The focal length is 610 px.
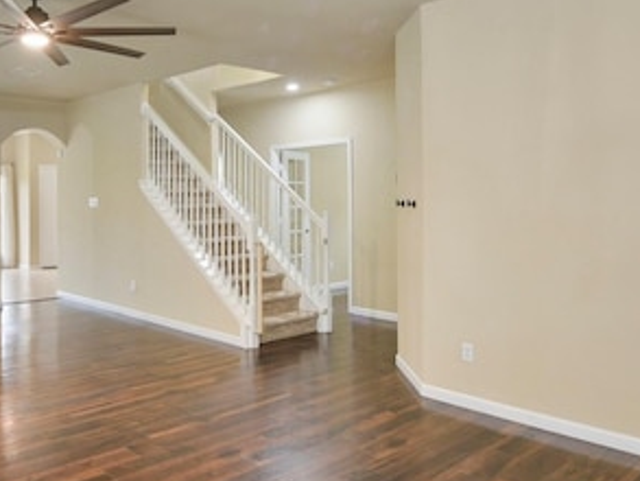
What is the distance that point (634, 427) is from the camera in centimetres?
385

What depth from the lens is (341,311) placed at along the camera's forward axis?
777 cm

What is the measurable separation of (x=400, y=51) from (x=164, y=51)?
2.01 m

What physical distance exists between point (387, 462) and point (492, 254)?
4.90ft

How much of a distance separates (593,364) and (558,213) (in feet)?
2.86

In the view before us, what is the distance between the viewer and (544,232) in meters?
4.02

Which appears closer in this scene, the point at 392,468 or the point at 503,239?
the point at 392,468

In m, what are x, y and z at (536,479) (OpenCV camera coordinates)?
(1.02, 1.16, 3.45)

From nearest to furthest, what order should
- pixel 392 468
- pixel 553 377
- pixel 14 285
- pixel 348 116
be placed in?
pixel 392 468 → pixel 553 377 → pixel 348 116 → pixel 14 285

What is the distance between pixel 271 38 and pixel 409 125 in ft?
4.40

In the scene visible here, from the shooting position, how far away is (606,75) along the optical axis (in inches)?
147

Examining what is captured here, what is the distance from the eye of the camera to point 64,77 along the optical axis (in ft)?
19.9

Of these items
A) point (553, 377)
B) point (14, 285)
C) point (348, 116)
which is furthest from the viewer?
point (14, 285)

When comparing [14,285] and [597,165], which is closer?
[597,165]

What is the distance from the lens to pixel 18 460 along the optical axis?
3215 mm

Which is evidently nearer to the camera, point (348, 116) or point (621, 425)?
point (621, 425)

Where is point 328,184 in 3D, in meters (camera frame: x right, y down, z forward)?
(0.05, -0.76, 8.11)

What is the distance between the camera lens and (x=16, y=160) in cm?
1158

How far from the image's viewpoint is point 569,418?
4055mm

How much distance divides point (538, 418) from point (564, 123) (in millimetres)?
1785

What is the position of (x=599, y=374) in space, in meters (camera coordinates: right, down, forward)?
(1.52, 0.72, 3.93)

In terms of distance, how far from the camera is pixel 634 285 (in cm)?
377

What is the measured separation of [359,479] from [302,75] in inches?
176
